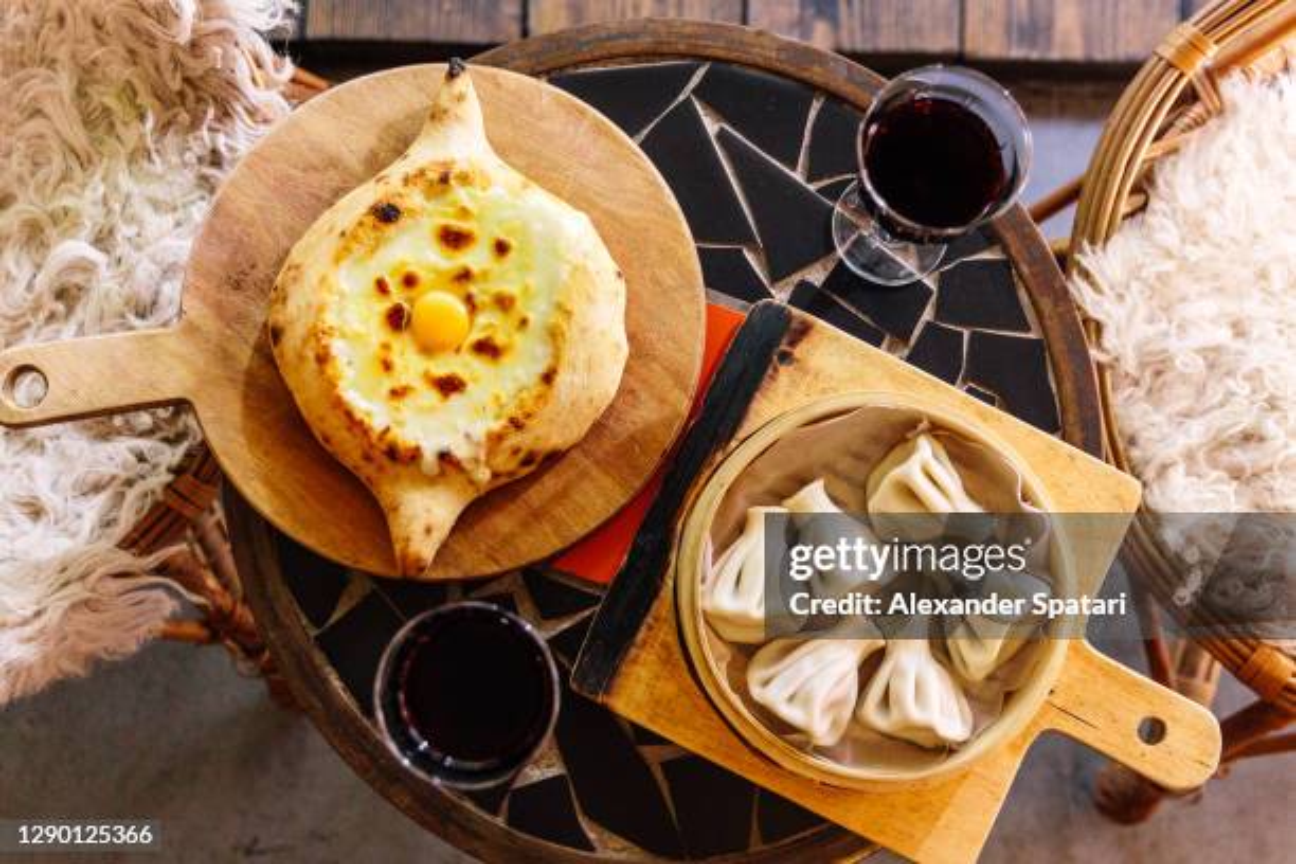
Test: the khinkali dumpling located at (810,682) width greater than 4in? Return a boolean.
false

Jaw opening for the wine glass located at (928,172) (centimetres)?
10.4cm wide.

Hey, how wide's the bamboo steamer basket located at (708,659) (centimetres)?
It's about 21.3cm across.

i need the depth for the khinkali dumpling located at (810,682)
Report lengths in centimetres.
That's 99.2cm.

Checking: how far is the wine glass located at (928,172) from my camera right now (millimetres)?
Approximately 1186mm.

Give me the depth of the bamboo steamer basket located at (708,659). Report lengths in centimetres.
About 99.9cm from the camera.

